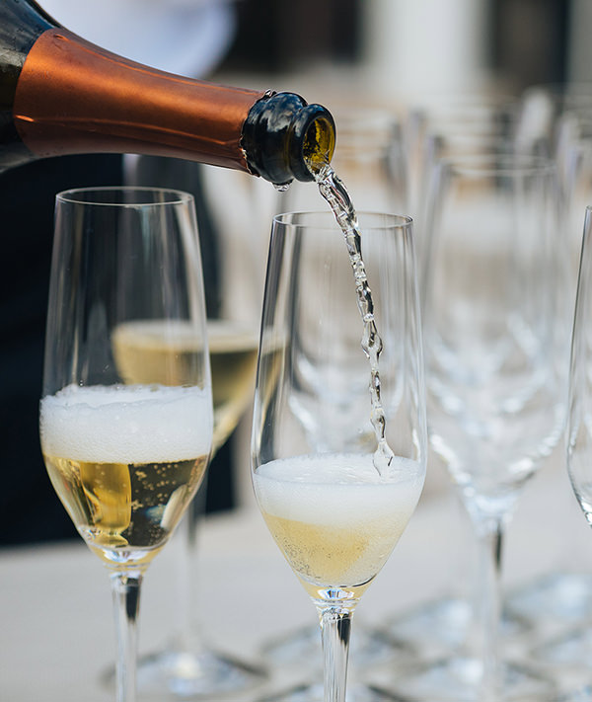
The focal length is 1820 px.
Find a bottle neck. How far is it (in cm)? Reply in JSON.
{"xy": [123, 106], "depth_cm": 67.6}
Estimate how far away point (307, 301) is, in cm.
67.1
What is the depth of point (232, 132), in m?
0.652
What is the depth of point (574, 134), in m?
0.959
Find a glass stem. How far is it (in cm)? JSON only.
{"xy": [189, 577], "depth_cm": 85.5}
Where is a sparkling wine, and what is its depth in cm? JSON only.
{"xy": [363, 299], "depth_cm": 65.5}
